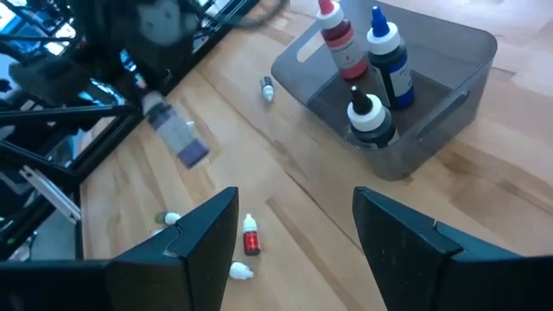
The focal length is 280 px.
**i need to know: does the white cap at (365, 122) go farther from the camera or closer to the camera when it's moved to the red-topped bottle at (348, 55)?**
farther

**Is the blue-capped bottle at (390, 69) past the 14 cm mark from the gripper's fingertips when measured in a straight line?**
yes

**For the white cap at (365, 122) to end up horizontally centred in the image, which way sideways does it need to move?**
left

